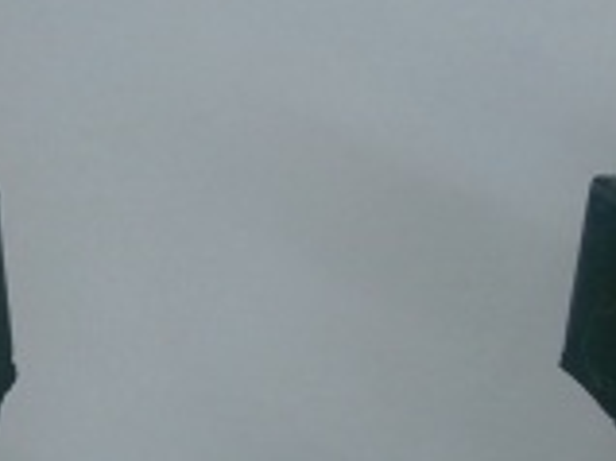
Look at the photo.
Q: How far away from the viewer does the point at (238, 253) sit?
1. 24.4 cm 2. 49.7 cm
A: 1
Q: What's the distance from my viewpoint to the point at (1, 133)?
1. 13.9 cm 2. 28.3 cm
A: 2
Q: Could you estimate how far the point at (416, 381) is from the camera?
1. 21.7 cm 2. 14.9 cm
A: 1
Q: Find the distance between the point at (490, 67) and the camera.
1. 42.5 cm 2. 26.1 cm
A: 2
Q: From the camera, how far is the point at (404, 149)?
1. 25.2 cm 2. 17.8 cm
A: 1
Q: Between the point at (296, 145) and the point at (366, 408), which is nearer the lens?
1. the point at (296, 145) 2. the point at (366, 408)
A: 2
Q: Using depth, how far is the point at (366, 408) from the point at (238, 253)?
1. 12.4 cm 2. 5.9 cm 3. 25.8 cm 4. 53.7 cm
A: 2
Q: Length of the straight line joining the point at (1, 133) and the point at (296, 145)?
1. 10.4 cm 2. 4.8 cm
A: 1
